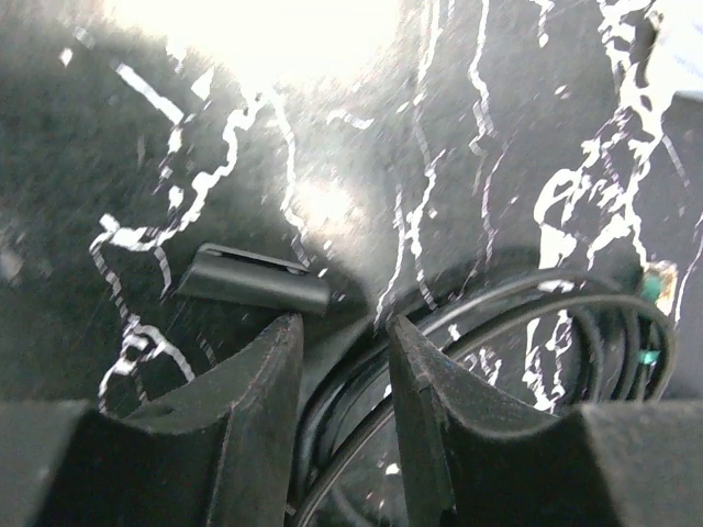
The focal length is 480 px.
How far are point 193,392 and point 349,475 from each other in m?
0.118

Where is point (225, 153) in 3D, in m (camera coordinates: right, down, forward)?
(-0.033, -0.029, 0.125)

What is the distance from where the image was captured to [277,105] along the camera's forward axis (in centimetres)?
12.6

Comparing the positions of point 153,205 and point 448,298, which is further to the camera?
point 448,298

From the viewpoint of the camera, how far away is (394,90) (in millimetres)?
137

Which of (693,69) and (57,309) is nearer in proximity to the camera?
(57,309)

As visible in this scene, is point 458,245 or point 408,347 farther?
point 458,245

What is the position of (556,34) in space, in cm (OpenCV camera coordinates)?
(6.5, -7.3, 15.1)

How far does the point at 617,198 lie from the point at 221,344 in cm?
15.9

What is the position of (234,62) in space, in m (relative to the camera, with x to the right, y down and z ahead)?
(-0.029, -0.050, 0.119)

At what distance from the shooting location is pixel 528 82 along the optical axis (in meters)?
0.153

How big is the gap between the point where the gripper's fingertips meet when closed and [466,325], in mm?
54

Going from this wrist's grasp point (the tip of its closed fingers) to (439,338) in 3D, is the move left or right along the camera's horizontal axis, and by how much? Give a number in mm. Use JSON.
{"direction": "right", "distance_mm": 35}

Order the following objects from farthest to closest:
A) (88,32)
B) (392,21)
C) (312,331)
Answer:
(312,331) > (392,21) > (88,32)

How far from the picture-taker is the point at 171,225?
0.126m

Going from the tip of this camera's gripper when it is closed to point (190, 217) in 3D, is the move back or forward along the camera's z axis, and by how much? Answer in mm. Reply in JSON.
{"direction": "back", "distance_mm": 22}

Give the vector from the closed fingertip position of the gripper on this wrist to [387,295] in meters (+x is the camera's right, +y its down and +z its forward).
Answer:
(0.015, -0.008, 0.011)

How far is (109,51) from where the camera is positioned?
10.8 cm

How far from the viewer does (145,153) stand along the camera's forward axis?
0.118 m

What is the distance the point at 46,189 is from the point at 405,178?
9.7 cm

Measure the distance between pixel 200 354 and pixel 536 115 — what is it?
13.3cm

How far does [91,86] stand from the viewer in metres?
0.109

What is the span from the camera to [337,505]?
0.596 ft

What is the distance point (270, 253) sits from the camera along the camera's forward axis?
14.0 centimetres

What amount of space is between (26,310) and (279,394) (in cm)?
7.2

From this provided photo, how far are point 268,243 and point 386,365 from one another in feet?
0.191

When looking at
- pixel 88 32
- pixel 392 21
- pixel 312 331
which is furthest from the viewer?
pixel 312 331
